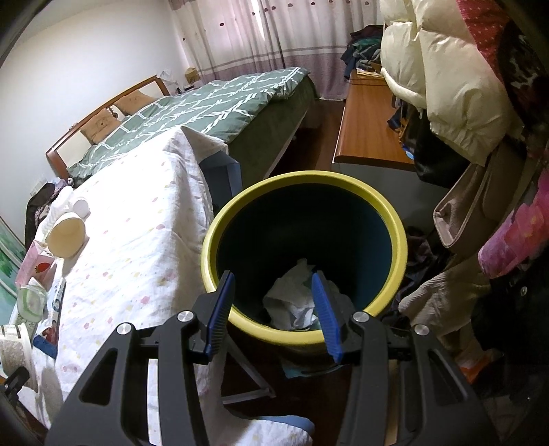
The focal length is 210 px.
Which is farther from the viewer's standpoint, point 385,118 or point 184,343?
point 385,118

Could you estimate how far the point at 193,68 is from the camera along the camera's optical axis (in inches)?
101.40

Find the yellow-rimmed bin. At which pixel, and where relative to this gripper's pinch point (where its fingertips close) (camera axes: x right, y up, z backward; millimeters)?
(395, 219), offset (140, 42, -84)

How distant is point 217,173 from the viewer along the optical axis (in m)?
0.538

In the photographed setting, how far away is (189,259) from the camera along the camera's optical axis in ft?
0.755

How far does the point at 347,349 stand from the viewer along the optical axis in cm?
6.8

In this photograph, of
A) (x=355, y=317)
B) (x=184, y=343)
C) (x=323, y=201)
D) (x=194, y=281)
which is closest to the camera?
(x=184, y=343)

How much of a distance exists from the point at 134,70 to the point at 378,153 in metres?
3.235

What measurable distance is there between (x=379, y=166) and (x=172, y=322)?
0.579 metres

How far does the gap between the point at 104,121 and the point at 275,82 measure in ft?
6.522

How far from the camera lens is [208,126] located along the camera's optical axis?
0.860 metres

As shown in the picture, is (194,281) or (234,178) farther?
(234,178)

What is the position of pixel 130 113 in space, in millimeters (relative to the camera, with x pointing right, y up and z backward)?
(-1745, 1367, -1889)

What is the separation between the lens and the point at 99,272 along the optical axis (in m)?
0.190

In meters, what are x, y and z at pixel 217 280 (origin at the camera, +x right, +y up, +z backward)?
(-0.060, -0.060, -0.218)

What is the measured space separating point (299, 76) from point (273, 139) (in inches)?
35.28

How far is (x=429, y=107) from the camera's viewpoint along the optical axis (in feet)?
0.522

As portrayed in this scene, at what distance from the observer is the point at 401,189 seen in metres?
0.518
